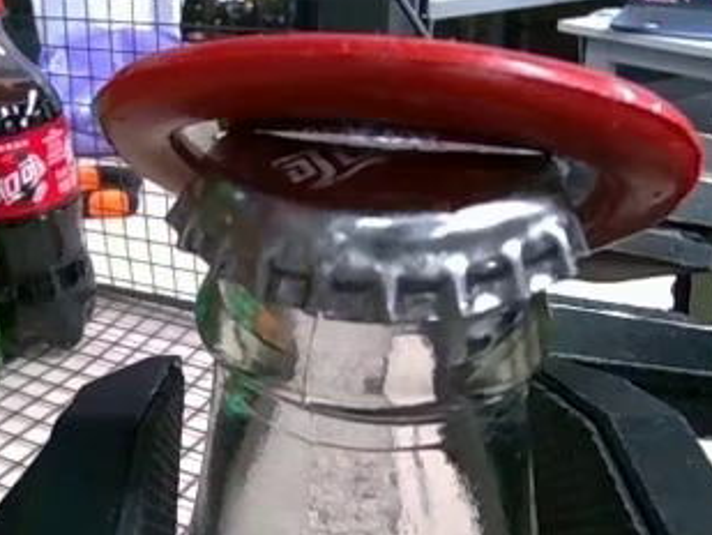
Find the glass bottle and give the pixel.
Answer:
(365,529)

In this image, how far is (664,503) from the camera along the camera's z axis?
2.88 inches

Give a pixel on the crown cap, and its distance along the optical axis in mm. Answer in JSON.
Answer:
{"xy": [379, 261], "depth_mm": 71}

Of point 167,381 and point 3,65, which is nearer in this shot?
point 167,381

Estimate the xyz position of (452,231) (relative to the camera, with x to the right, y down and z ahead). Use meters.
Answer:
(0.007, -0.003, 0.072)

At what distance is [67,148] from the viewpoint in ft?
1.232

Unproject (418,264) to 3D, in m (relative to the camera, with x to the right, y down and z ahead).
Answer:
(0.005, 0.000, 0.072)

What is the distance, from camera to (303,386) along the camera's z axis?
8.0cm

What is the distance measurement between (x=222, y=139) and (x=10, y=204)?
303 mm

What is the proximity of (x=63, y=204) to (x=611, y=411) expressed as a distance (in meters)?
0.320

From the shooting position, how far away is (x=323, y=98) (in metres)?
0.070

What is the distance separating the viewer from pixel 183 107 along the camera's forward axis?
0.069 meters

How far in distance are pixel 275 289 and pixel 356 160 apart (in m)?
0.012

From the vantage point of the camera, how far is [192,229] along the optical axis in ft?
0.266

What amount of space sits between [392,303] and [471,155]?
0.56 inches

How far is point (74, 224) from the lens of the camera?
0.386 metres

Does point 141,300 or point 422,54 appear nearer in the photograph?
point 422,54

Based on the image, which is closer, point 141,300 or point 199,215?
point 199,215

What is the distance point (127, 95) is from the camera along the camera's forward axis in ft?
0.216

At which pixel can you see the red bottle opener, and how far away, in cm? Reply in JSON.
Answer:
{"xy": [402, 111], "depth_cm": 7.0}
